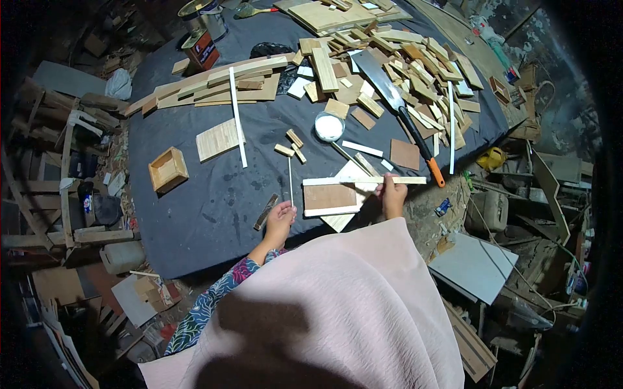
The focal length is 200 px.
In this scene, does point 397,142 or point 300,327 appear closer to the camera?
point 300,327

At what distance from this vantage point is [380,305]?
20.5cm

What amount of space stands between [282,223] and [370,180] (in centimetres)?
24.8

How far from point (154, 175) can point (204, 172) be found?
0.20m

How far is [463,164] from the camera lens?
1297mm

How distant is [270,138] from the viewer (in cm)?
60.0

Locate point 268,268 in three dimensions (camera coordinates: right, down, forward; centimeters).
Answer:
(-4.8, 9.8, 25.7)

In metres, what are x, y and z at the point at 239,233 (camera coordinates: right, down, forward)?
(-0.191, 0.110, 0.567)

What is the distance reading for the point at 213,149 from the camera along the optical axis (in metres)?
0.58

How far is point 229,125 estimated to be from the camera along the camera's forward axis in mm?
592

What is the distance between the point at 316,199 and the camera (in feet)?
1.84

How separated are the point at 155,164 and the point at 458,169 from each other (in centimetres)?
201.3

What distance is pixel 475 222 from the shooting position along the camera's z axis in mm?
1122

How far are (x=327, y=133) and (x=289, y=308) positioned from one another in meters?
0.48

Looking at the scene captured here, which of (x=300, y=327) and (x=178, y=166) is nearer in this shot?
(x=300, y=327)

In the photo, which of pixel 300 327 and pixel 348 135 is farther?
pixel 348 135

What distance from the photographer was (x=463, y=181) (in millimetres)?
1310

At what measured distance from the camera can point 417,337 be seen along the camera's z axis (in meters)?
0.14

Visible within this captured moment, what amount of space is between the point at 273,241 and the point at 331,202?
0.21 metres

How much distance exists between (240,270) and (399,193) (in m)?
0.39

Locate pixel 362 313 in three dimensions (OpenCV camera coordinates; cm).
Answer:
(6.7, 13.4, 19.3)
